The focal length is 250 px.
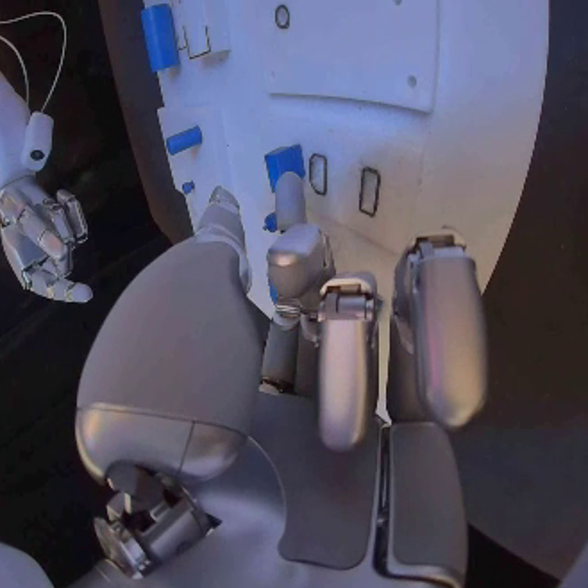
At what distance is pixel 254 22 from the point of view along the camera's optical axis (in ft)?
0.411

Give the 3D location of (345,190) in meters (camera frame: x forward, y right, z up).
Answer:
(0.149, 0.034, 0.052)

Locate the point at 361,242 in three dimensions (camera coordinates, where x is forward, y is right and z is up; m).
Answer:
(0.165, 0.047, 0.028)

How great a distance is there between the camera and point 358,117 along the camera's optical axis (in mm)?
124

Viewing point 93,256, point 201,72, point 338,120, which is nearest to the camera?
point 338,120

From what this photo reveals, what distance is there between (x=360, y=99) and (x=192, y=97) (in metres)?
0.197

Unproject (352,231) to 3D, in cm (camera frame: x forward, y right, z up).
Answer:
(16.4, 4.1, 3.3)

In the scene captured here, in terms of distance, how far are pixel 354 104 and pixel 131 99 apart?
474 mm

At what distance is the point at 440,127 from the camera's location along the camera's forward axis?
10.0 centimetres

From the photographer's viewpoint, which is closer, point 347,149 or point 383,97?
point 383,97

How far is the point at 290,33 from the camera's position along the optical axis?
0.370ft

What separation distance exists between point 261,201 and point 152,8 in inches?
7.98

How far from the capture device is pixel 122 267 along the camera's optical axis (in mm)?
813

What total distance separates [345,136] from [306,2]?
0.069 metres

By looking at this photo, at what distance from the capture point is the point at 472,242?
0.382 ft

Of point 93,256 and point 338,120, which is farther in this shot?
point 93,256

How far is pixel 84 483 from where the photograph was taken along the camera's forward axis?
39.2cm

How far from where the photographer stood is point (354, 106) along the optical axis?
122 mm

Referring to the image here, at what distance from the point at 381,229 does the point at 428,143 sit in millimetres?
51

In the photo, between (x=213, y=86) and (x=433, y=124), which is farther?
(x=213, y=86)

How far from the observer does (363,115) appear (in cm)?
12.2

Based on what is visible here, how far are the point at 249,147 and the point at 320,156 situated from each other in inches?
3.11

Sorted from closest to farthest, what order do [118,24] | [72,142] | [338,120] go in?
[338,120] < [118,24] < [72,142]
